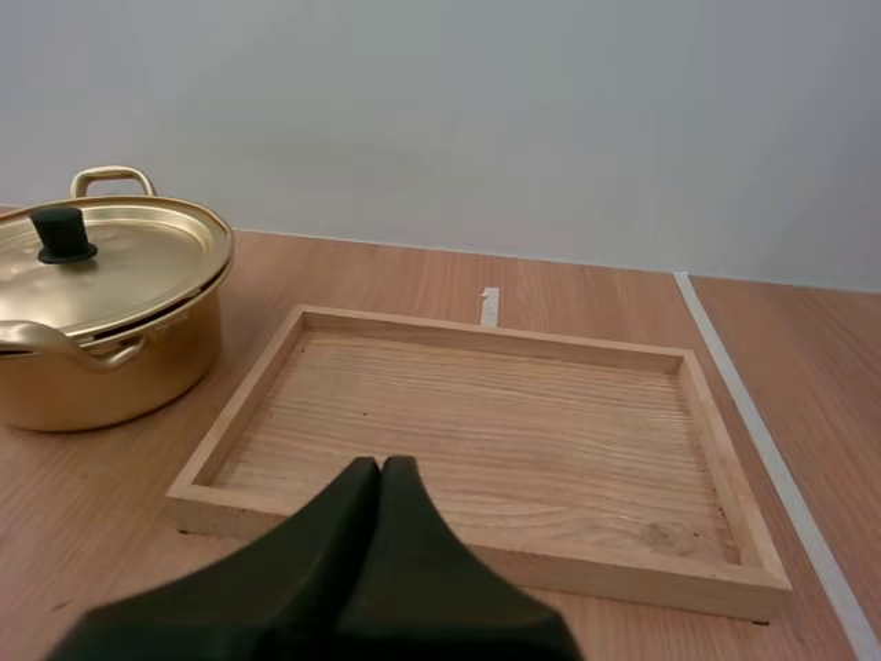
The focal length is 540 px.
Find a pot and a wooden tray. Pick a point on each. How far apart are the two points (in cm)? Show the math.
Pot: pixel (112, 278), depth ≈ 27.8 cm
Wooden tray: pixel (576, 457), depth ≈ 27.8 cm
Difference in the image plane ≈ 26.1 cm
Depth difference = 27.8 − 27.8 = 0.0 cm
Distance = √(difference in the image plane² + depth difference²) = √(26.1² + 0.0²) = 26.1 cm
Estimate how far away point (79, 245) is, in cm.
28.4
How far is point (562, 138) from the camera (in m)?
0.417
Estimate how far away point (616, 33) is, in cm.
36.9
